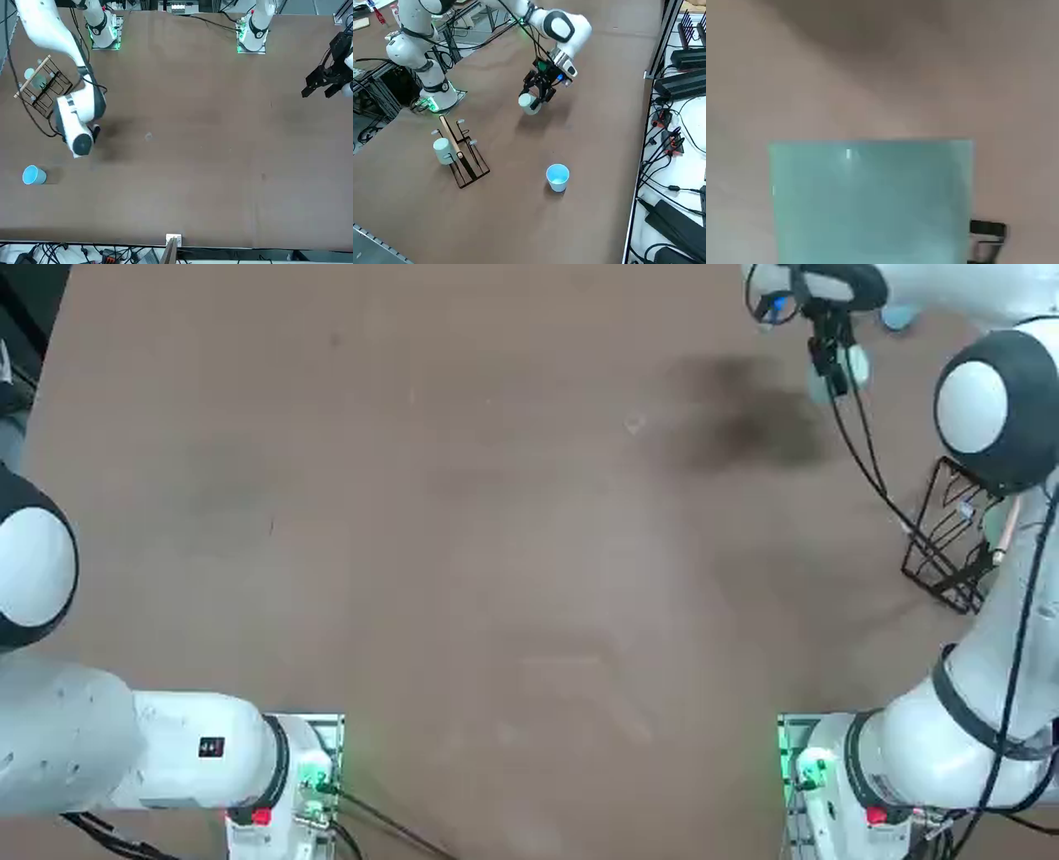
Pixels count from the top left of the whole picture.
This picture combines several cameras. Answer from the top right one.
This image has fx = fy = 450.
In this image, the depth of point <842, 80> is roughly 11.3 inches.
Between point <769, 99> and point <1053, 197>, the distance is 9.7 inches.
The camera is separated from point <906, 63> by 10.4 inches.
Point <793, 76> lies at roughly 11.5 inches from the camera.
